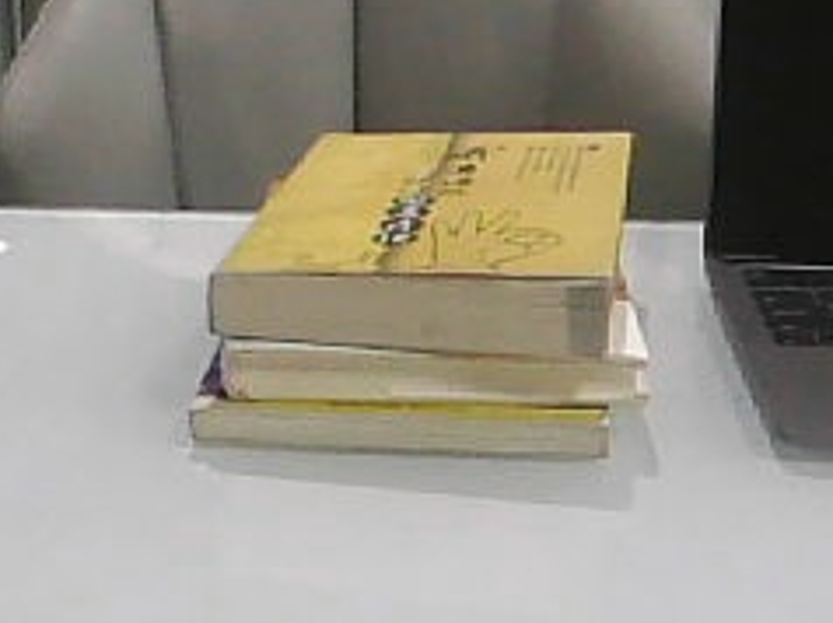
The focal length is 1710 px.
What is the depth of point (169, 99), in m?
1.140
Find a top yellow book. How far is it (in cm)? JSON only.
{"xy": [418, 239], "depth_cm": 65.0}
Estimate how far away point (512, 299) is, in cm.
60.8
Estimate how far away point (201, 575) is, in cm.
54.2
